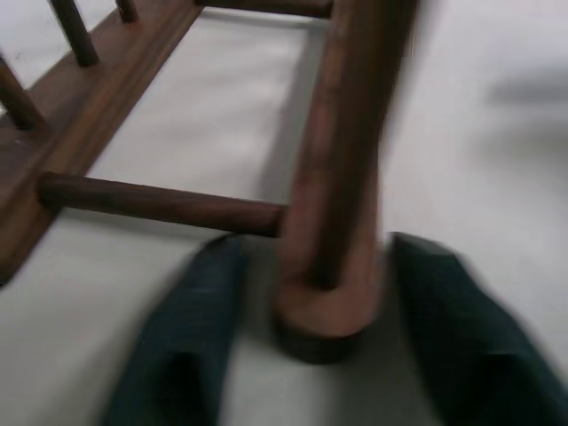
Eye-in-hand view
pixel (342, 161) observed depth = 2.4 inches
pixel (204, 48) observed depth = 7.0 inches
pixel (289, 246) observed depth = 3.3 inches
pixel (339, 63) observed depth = 5.2 inches
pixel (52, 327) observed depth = 3.4 inches
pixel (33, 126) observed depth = 4.7 inches
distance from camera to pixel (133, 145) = 5.2 inches
